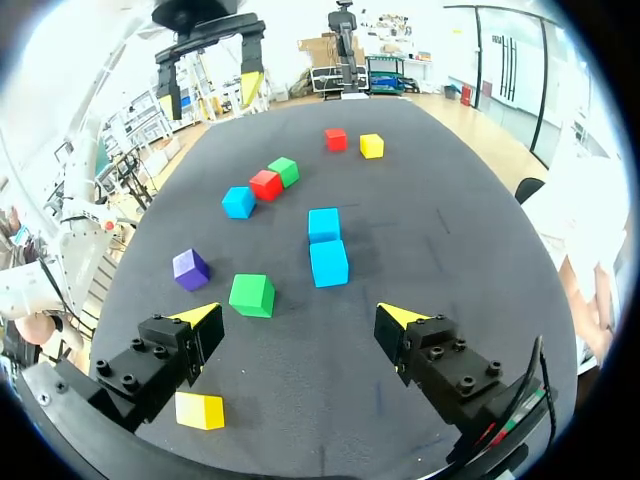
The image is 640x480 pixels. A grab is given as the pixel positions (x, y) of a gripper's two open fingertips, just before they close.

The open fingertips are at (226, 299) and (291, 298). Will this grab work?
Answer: Yes

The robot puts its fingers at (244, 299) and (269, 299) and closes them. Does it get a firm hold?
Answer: No

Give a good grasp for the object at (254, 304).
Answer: [[232, 324], [282, 276]]

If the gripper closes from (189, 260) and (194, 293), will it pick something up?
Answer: Yes

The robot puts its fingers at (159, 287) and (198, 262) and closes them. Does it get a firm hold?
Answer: No

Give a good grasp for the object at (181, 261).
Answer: [[174, 282], [216, 256]]

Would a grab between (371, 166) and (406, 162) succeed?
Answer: No

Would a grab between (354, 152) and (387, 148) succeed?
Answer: Yes

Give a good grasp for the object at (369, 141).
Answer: [[356, 152], [386, 149]]

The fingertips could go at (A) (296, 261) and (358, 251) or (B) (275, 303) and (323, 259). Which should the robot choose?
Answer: A

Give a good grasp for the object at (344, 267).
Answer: [[302, 273], [356, 264]]

